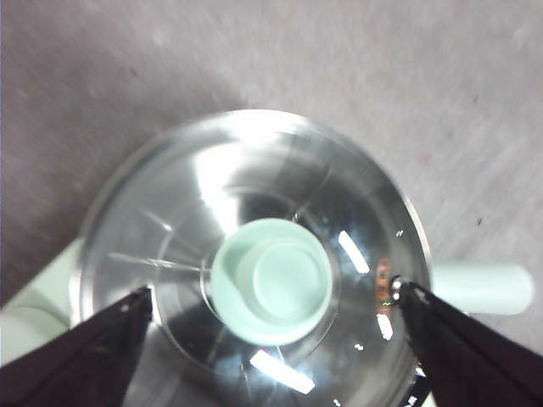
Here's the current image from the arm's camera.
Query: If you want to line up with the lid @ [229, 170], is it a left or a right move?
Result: left
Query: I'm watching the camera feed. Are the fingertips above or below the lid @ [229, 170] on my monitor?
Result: Below.
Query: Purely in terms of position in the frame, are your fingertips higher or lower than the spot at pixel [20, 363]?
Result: Higher.
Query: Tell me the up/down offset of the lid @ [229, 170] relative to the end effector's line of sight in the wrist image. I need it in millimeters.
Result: up: 21
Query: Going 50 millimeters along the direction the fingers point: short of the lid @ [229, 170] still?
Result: Yes.
